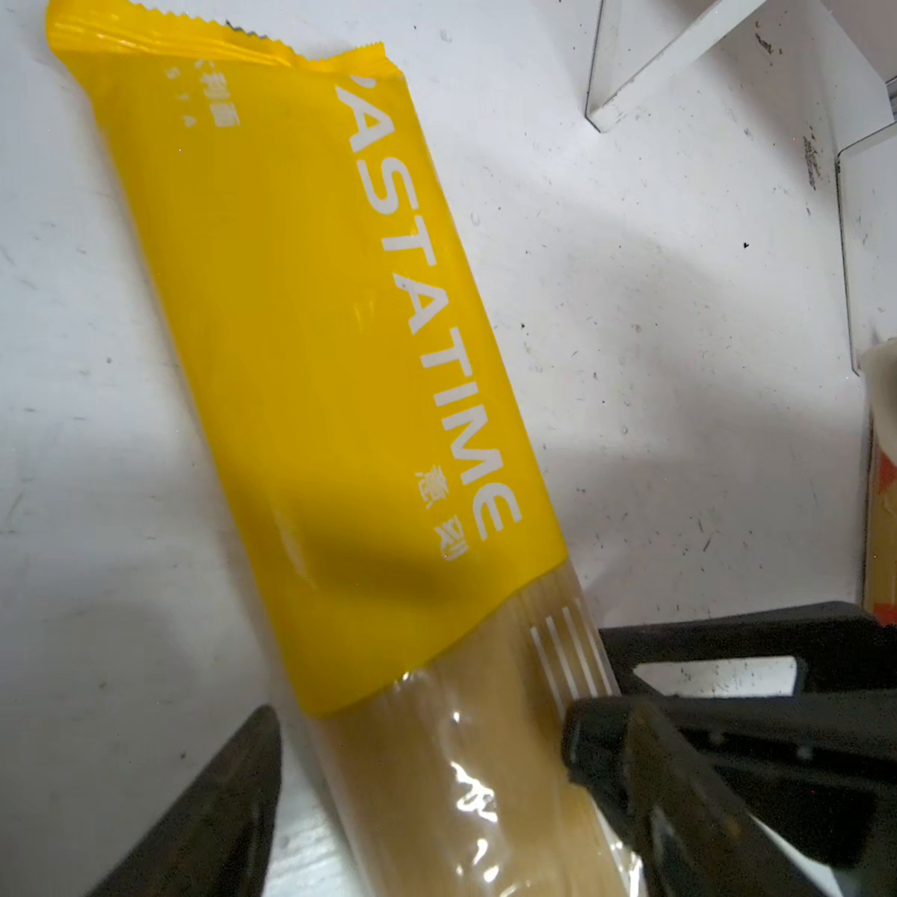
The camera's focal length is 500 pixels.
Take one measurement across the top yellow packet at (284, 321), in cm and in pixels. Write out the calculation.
Physical size ≈ 7.8 cm
Opposite edges: (182, 360), (463, 254)
Size in the image = √((463 − 182)² + (360 − 254)²) = 300 px
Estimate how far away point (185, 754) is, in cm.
10.7
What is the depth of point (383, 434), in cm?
12.0
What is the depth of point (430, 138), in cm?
17.6
